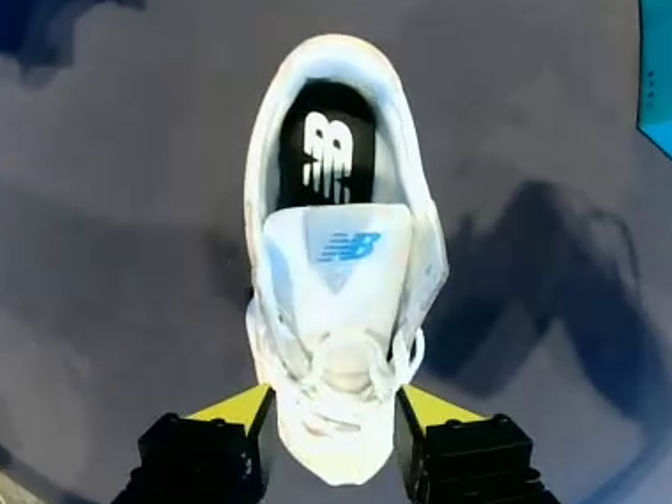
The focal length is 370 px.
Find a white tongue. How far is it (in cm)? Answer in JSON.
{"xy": [335, 257], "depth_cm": 16.9}
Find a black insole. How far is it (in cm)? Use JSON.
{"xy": [326, 161], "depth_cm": 21.9}
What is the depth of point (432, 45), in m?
0.256
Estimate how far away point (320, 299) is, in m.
0.172
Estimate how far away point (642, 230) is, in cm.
28.7
